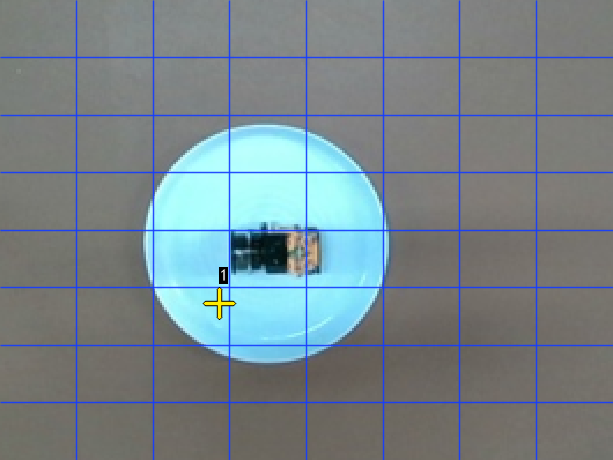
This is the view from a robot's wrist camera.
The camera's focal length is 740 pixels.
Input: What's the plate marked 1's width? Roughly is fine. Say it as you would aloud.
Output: seven inches
